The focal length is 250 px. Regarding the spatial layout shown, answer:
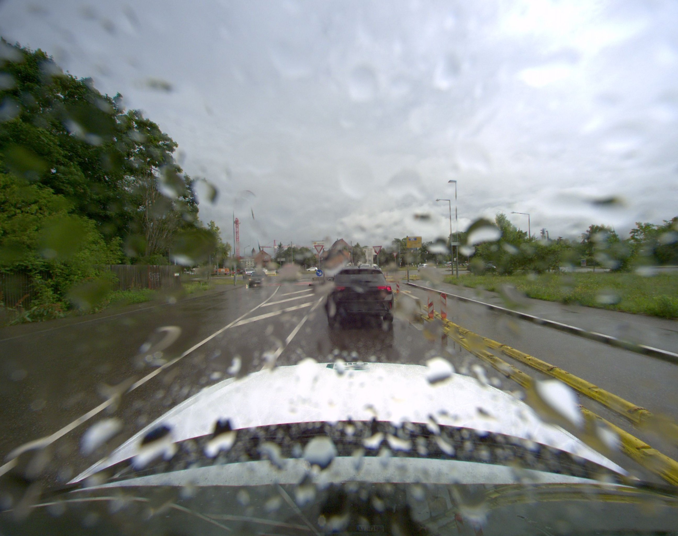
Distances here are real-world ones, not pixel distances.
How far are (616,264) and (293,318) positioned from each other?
29.7 metres

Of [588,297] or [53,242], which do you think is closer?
[588,297]

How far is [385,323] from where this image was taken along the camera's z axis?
6340 mm

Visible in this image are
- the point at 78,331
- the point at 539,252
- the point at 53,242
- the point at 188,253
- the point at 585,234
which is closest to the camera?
the point at 78,331

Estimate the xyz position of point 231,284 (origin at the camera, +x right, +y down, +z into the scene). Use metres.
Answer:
(-13.51, 2.14, 30.62)

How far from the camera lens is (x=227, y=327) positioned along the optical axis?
6.93 m

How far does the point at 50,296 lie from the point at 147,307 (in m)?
2.95

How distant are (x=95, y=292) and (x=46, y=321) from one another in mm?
1693

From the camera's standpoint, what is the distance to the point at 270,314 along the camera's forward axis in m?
8.61

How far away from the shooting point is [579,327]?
5634 millimetres

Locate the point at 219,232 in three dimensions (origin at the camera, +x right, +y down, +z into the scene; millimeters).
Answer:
(-18220, -4870, 37218)

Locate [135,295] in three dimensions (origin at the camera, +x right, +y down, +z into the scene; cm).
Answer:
(-1065, 146, 1295)

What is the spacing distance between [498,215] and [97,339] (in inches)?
1190

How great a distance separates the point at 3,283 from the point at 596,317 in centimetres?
1764

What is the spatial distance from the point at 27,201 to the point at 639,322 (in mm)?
21177

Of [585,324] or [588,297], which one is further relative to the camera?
[588,297]

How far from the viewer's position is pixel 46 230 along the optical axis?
1094cm

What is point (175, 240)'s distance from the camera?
63.6ft

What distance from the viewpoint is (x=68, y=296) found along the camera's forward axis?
9.83 m

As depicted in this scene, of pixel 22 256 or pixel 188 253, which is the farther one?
pixel 188 253

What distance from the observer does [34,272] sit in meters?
9.00

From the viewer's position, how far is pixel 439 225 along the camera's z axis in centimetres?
2446

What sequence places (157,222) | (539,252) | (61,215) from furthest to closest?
(539,252) → (157,222) → (61,215)
